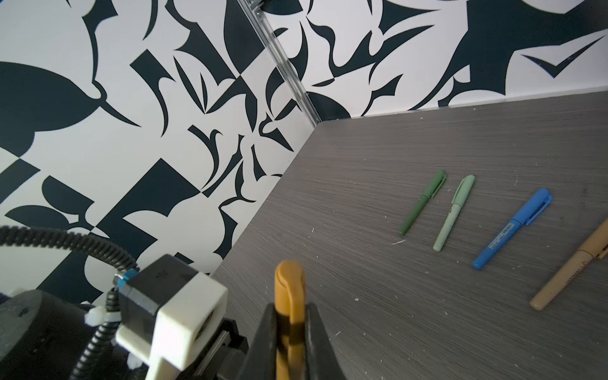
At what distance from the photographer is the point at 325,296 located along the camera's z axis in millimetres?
387

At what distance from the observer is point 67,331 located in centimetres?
14.7

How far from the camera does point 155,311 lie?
4.02 inches

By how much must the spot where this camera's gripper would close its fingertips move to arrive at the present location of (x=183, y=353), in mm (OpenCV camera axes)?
(-50, 22, 7)

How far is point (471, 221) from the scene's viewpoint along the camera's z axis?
0.32 meters

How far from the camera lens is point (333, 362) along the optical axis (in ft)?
0.20

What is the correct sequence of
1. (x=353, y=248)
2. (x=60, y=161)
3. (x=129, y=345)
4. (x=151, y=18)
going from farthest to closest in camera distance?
(x=151, y=18) → (x=60, y=161) → (x=353, y=248) → (x=129, y=345)

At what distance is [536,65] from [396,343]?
1.665 feet

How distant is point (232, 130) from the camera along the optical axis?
26.22 inches

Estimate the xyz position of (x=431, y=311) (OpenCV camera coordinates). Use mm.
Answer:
(192, 152, 289)

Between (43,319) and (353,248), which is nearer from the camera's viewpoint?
(43,319)

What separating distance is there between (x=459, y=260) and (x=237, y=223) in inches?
23.51

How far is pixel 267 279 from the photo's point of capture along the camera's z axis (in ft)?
1.61

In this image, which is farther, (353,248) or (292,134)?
(292,134)

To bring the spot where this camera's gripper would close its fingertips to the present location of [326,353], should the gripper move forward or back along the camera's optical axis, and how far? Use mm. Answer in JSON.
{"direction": "back", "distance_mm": 30}

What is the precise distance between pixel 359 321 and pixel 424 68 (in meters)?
0.53

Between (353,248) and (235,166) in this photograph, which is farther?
(235,166)

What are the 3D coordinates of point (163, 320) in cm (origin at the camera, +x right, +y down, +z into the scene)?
(-6.0, 5.7, 10.1)

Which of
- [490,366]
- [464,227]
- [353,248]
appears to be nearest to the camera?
[490,366]

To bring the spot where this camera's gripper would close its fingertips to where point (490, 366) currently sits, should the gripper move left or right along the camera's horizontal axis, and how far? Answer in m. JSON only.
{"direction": "right", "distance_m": 0.221}

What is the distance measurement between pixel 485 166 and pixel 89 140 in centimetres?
78.8

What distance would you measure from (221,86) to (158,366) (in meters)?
0.65

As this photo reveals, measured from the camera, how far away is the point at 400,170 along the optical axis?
45.7cm

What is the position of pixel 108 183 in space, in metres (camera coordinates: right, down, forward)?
(-0.429, -0.020, 0.504)

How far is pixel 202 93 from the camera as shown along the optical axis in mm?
599

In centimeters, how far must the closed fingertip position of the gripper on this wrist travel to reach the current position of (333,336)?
30.5

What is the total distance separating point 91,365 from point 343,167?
1.754ft
